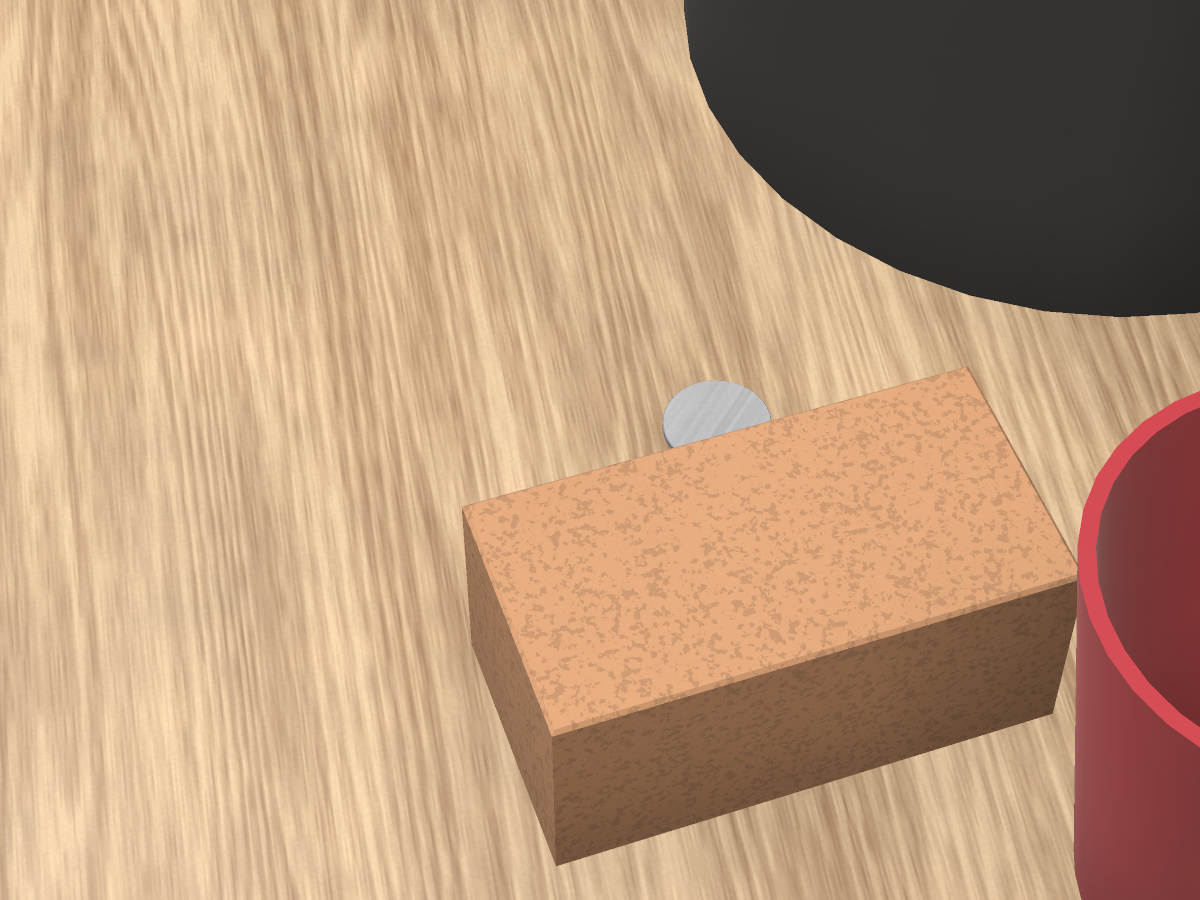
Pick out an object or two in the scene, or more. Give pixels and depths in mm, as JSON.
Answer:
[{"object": "box", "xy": [767, 611], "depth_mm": 493}]

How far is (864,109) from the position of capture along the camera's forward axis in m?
0.58

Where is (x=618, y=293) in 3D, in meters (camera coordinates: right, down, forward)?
(0.004, -0.035, 0.605)

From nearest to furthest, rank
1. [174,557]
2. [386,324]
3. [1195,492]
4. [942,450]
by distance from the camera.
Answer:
[1195,492]
[942,450]
[174,557]
[386,324]

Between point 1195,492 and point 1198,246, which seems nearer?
point 1195,492

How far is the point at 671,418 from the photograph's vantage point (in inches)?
22.85

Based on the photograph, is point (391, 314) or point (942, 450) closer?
point (942, 450)

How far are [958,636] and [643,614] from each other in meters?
0.06

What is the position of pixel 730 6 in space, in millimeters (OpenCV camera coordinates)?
(29, -99, 601)

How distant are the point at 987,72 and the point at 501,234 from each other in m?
0.12

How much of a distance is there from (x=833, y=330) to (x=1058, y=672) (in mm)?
109

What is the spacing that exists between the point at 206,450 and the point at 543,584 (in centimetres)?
11.2

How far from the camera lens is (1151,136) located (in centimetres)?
55.3

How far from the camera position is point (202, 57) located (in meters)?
0.65

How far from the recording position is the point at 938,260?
23.62 inches

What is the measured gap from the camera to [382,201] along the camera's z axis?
0.62m

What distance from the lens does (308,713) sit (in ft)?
1.76

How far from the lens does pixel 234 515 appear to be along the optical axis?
56.7cm
